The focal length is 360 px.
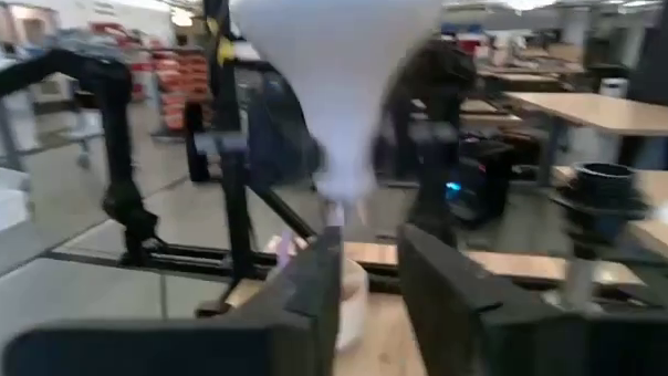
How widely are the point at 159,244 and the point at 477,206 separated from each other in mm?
2081

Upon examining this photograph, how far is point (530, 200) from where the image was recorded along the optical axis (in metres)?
2.867

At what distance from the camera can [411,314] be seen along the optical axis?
9.2 centimetres

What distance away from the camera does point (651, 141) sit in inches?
66.36

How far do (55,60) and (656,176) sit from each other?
1521mm

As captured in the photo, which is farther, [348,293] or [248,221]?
[248,221]

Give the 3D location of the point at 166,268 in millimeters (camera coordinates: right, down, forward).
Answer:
(-354, 170, 753)

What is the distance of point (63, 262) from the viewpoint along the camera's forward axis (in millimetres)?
2099

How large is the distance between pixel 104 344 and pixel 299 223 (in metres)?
0.623

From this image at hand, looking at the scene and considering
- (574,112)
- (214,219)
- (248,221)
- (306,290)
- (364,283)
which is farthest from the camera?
(214,219)

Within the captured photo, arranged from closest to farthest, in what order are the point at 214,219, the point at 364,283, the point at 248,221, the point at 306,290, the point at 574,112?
the point at 306,290 → the point at 364,283 → the point at 248,221 → the point at 574,112 → the point at 214,219

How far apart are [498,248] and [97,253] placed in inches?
97.21

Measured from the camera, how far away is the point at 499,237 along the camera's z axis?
7.582ft

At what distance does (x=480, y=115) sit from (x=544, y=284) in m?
1.461

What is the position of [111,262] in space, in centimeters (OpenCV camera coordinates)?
(-131.4, 44.0, 209.2)

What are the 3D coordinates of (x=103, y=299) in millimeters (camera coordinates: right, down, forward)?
(-1140, 550, 1753)

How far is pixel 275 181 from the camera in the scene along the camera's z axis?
0.207 meters

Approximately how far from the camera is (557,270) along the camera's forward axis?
0.716 metres

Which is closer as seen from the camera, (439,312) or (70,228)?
(439,312)

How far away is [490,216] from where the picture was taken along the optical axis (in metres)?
2.513

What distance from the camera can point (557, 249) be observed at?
2150 mm

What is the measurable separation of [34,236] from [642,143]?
12.065 ft
